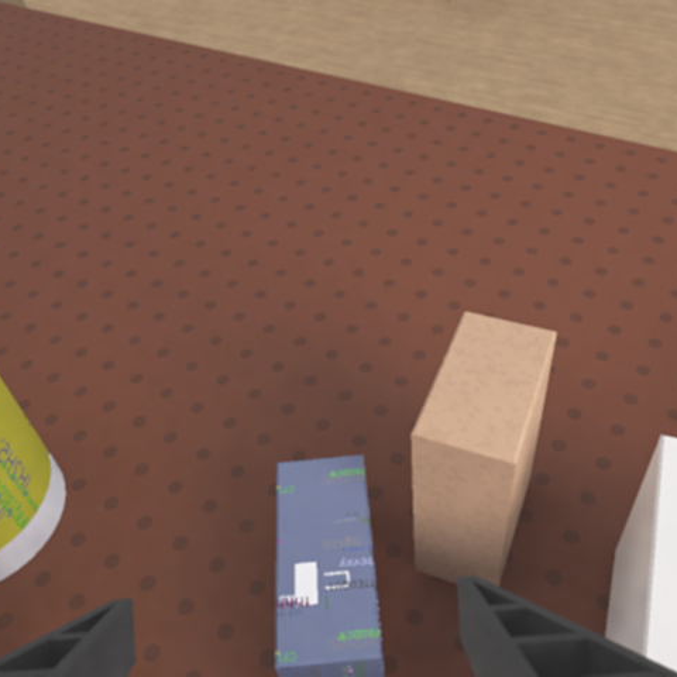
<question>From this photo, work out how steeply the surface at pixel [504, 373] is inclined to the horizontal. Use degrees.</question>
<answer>0</answer>
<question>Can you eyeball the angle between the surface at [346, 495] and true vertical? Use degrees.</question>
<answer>90</answer>
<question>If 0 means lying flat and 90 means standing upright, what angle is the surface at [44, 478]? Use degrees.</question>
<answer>90</answer>
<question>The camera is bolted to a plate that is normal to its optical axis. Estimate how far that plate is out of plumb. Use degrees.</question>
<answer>46</answer>
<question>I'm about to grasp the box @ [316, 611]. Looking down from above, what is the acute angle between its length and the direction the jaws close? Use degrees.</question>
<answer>90</answer>
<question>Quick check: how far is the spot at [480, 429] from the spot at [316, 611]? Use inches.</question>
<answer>2.8</answer>
